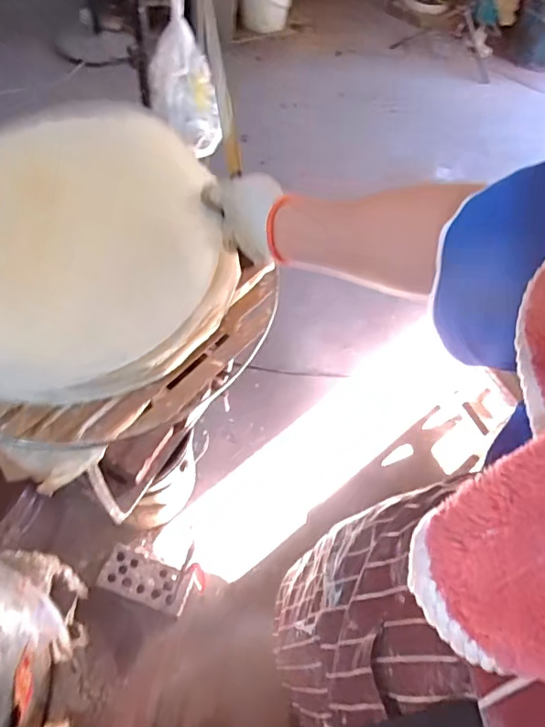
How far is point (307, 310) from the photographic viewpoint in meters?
1.571

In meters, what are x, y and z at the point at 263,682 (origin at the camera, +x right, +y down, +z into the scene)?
(-0.021, 0.688, 1.199)

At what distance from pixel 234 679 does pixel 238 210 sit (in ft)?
3.495

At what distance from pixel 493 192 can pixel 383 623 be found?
329 millimetres

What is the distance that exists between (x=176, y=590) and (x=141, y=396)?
2.452 feet

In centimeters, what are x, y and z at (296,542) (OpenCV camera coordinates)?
(5.8, 44.5, 136.1)

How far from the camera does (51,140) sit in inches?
24.25

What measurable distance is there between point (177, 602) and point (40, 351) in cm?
83.1

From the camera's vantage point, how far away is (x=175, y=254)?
0.603 metres

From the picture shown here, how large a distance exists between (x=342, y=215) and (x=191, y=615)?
3.446ft

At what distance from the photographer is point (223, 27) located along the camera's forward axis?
8.117 feet

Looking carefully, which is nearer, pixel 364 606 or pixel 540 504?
pixel 540 504

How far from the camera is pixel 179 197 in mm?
621

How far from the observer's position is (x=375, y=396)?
163.9cm

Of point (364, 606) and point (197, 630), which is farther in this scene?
point (197, 630)

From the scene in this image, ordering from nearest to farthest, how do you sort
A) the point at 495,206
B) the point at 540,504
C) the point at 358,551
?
the point at 540,504
the point at 495,206
the point at 358,551

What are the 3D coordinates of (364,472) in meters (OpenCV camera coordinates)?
(0.250, 0.295, 1.482)

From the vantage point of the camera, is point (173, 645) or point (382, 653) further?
point (173, 645)

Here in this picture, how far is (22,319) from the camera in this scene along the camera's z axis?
0.546 m

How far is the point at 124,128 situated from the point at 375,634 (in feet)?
1.958

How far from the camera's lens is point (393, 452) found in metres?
1.523

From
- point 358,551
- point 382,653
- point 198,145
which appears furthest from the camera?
point 198,145

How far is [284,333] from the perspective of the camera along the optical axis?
156.6cm
